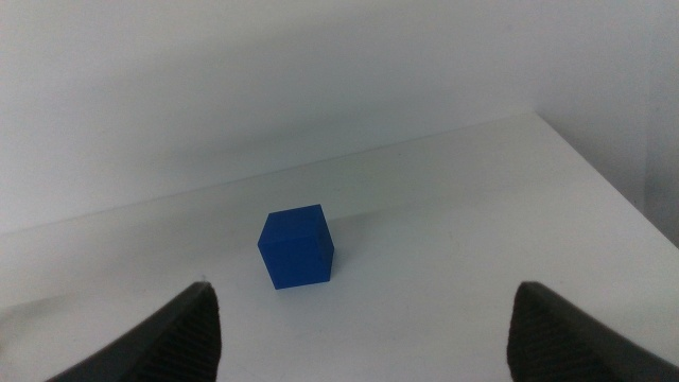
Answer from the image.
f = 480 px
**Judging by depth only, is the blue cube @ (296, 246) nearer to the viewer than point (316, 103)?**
yep

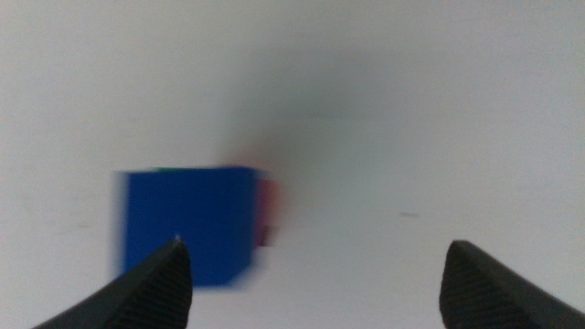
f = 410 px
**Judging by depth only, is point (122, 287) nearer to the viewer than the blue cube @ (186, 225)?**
yep

